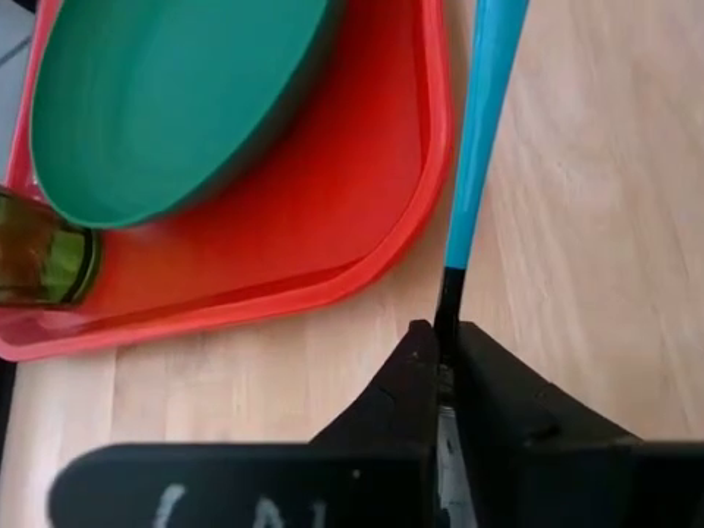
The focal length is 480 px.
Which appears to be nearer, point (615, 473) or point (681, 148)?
point (615, 473)

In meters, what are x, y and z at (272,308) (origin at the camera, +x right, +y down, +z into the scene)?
(-0.033, 0.019, 0.207)

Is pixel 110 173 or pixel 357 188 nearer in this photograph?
pixel 357 188

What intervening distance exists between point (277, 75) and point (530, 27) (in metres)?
0.134

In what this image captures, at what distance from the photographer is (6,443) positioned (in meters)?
0.344

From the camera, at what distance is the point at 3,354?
0.325 meters

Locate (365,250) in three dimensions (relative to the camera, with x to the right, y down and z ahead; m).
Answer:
(0.007, -0.006, 0.211)

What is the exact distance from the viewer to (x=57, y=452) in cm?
30.6

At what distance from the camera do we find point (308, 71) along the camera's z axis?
21.1 centimetres

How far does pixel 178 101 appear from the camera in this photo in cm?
31.3

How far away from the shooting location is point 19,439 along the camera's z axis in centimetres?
33.6

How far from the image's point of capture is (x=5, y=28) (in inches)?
135.09

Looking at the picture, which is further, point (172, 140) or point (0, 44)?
point (0, 44)

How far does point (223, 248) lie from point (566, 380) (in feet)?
0.611

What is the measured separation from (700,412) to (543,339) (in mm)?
50

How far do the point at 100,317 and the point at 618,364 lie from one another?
0.296 m

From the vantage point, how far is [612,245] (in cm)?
15.5
